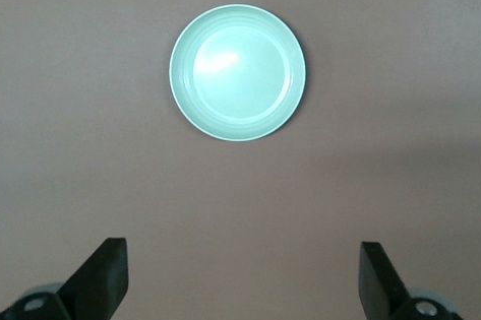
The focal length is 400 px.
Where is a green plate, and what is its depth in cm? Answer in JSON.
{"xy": [238, 61], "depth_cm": 59.7}
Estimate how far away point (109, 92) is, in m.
0.613
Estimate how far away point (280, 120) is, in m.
0.585
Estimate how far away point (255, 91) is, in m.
0.600
